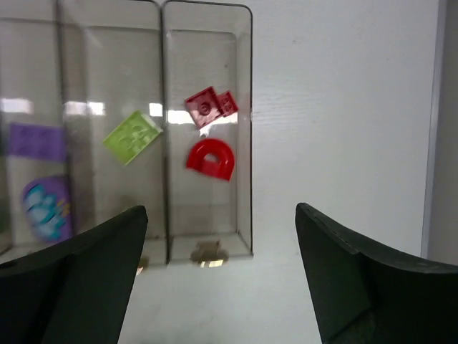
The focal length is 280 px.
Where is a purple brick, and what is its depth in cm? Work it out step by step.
Location: (33, 141)
Endpoints: (35, 158), (39, 125)
Size in pixels = sqrt((39 - 35)^2 + (158 - 125)^2) = 33 px
Physical size: about 3.1 cm
Distance = focal length * physical size / size in pixels = 280 * 3.1 / 33 = 26.3 cm
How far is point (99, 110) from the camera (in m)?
0.287
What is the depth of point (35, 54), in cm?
27.1
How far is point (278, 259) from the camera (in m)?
0.344
